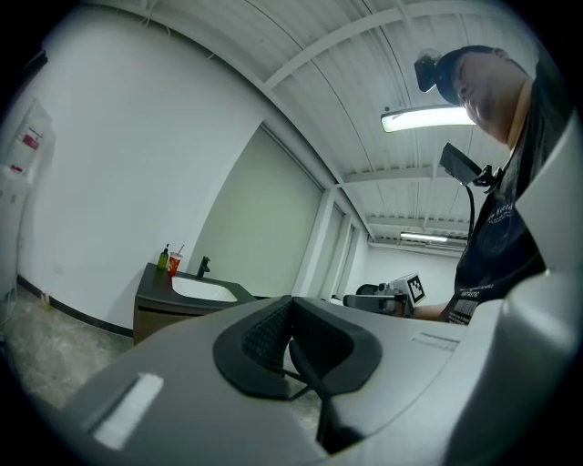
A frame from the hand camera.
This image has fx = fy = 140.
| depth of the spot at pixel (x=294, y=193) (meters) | 2.02 |
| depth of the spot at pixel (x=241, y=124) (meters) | 1.16 |
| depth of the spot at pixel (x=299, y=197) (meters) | 2.10 |
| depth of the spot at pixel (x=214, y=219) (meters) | 1.24 |
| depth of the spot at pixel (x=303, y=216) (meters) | 2.22 |
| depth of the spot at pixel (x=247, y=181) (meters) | 1.46 |
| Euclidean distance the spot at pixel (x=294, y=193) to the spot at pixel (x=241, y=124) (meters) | 1.15 |
